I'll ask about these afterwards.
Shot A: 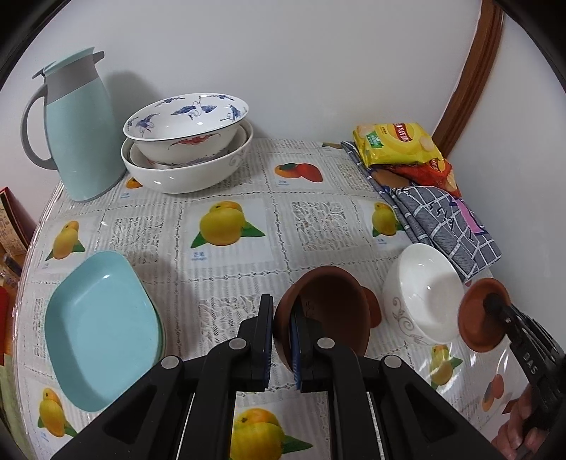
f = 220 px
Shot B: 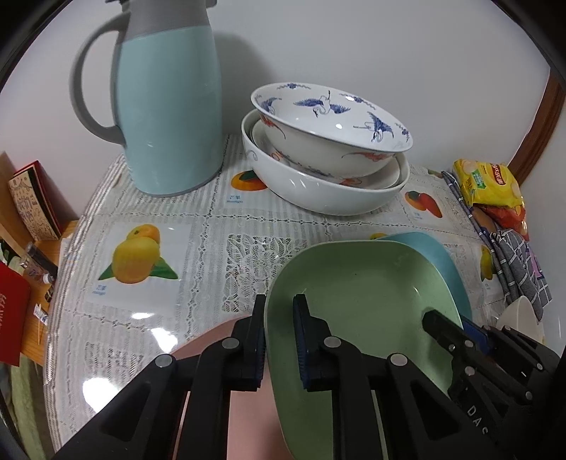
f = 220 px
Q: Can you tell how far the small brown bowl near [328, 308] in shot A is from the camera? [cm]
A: 13.5 cm.
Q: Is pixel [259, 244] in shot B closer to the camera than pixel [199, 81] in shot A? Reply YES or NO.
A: YES.
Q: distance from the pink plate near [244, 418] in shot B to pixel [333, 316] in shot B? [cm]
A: 9.6 cm.
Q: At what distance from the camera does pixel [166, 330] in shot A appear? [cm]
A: 17.2 cm.
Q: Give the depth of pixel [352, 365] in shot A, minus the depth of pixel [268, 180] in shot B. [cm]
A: -13.3 cm.
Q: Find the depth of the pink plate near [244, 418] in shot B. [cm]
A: 11.6 cm.
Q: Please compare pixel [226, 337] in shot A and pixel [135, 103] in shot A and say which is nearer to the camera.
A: Pixel [226, 337] in shot A.
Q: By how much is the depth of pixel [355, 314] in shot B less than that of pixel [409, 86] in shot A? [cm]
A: 24.9 cm.
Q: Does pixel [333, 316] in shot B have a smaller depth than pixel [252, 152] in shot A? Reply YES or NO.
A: YES.
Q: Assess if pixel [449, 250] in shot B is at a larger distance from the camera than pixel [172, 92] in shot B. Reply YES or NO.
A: YES.
